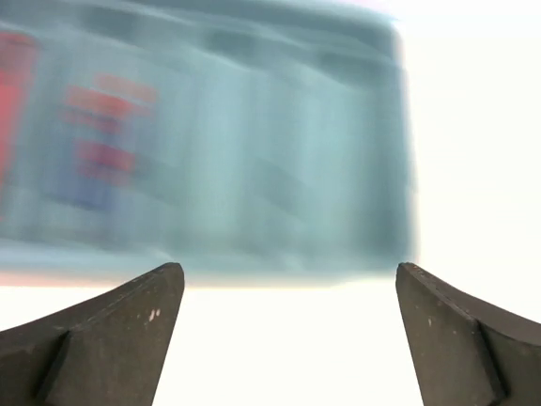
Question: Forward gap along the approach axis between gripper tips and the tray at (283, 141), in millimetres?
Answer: 254

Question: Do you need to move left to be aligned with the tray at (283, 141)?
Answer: yep

